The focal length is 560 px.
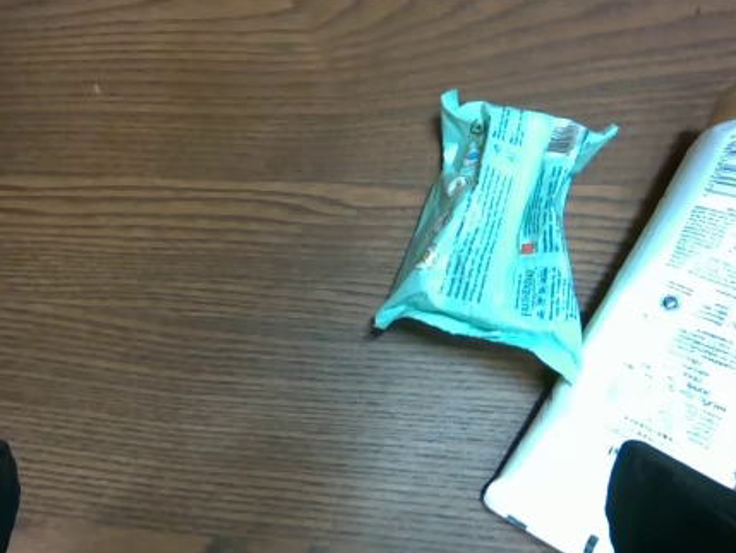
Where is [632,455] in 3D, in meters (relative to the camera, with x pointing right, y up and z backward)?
(0.040, -0.028, -0.090)

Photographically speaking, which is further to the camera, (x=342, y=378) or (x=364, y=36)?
(x=364, y=36)

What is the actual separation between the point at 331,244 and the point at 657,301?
0.442 ft

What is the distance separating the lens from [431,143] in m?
0.282

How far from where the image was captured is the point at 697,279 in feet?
0.741

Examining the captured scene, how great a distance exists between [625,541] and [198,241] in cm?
21.6

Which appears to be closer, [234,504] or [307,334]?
[234,504]

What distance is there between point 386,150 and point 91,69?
0.170 m

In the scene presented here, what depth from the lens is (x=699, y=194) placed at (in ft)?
0.772

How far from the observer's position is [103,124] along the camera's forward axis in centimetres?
28.0

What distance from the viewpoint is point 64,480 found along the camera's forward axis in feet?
0.716

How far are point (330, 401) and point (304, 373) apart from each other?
1.6 cm

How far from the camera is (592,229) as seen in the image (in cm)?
26.8

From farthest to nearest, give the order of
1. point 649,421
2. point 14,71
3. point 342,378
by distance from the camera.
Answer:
point 14,71 > point 342,378 > point 649,421

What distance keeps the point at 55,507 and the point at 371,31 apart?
0.278 metres

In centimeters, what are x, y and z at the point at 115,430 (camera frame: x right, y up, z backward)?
(-10.8, -6.6, -22.6)

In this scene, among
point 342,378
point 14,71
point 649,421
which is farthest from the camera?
point 14,71

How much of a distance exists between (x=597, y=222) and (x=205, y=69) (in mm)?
214

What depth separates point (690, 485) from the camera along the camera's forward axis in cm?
7.8

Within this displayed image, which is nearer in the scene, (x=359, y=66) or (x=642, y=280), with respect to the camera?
(x=642, y=280)

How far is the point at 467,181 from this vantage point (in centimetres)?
24.3

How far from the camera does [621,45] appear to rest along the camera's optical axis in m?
0.308

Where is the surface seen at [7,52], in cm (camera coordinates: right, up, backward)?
(-20.6, 12.8, -29.5)
